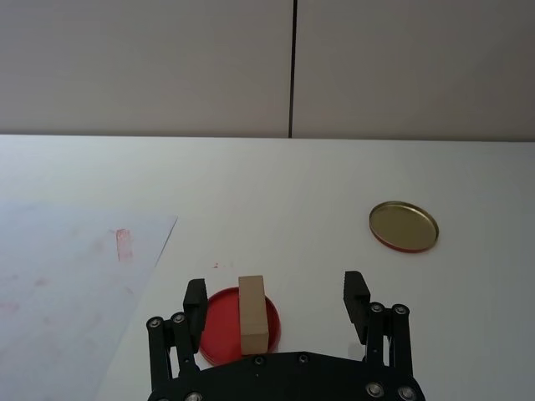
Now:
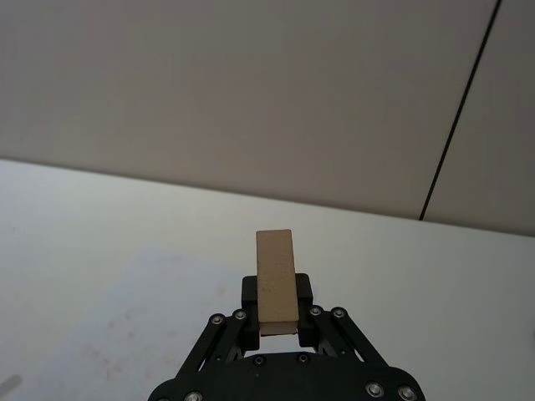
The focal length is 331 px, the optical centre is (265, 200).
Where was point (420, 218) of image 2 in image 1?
[289, 136]
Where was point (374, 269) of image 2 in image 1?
[236, 185]
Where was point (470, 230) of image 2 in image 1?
[333, 141]
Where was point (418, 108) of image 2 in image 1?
[256, 17]
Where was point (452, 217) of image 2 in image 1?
[317, 130]
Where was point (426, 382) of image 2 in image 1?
[267, 271]
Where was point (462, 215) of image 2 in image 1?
[325, 127]
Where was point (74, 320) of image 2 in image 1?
out of view
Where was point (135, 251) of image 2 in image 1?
out of view
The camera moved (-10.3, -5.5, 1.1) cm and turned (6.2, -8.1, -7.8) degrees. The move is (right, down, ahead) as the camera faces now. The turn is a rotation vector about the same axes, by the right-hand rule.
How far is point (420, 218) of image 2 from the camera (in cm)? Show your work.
In image 1: (289, 136)
Lens distortion: small
With the camera's turn undone = (289, 136) rotated by (-6.2, 8.1, 7.8) degrees = (342, 179)
Disparity in x = 342 − 420 = -78 px
Pixels from centre = 342 − 265 = 77 px
Depth = (focal length × move right − pixels from centre × move ahead) / disparity = (331 × (-10.3) − 77 × 1.1) / (-78) = (-3409.3 − 84.7) / (-78) = -3494 / (-78) = 44.8 cm
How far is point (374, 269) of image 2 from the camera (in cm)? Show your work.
In image 1: (236, 185)
Lens distortion: small
With the camera's turn undone = (236, 185) rotated by (-6.2, 8.1, 7.8) degrees = (283, 220)
Disparity in x = 283 − 374 = -91 px
Pixels from centre = 283 − 265 = 18 px
Depth = (focal length × move right − pixels from centre × move ahead) / disparity = (331 × (-10.3) − 18 × 1.1) / (-91) = (-3409.3 − 19.8) / (-91) = -3429.1 / (-91) = 37.7 cm
